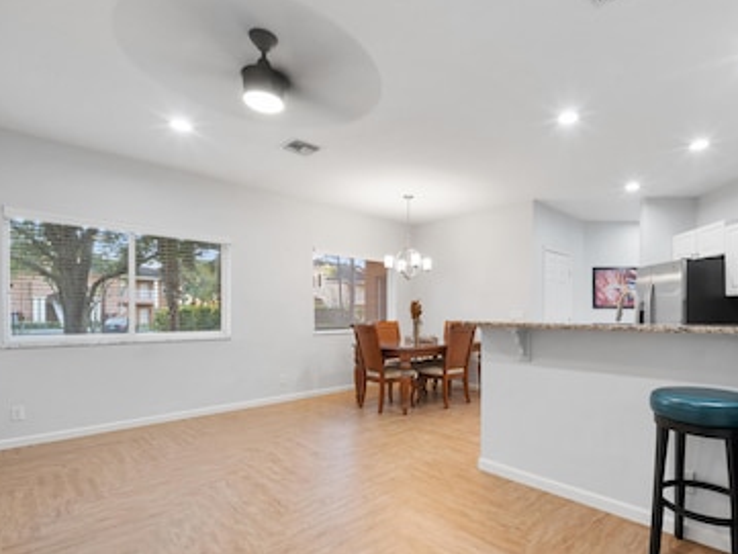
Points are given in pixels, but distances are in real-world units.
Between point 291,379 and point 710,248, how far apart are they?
496 centimetres

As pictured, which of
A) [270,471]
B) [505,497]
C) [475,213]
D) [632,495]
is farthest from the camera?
[475,213]

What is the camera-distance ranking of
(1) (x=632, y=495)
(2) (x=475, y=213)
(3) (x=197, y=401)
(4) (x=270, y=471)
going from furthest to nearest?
(2) (x=475, y=213), (3) (x=197, y=401), (4) (x=270, y=471), (1) (x=632, y=495)

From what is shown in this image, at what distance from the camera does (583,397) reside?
2.15 m

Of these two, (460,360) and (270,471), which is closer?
(270,471)

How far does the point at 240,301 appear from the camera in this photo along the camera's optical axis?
5176 mm

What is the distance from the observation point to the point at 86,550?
2.13 meters

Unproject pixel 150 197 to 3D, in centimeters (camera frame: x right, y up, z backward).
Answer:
(-202, 74, -472)

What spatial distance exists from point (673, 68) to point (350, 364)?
4891mm

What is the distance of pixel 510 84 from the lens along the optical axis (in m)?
2.74

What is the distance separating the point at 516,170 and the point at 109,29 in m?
3.34

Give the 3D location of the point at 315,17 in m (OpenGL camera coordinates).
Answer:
(-0.21, 1.29, -2.33)

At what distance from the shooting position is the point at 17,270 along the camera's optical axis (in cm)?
414

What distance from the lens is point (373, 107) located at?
10.4ft

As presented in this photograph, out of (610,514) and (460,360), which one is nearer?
(610,514)

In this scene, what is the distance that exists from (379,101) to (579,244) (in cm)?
467

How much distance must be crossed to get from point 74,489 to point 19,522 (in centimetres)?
40

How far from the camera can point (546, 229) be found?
5.53m

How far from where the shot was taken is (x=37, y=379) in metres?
4.03

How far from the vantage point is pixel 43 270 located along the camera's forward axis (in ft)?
14.0

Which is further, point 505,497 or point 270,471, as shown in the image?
point 270,471

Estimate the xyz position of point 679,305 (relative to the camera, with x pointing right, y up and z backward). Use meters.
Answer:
(2.39, -0.22, -2.80)

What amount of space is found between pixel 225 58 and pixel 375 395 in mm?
4092
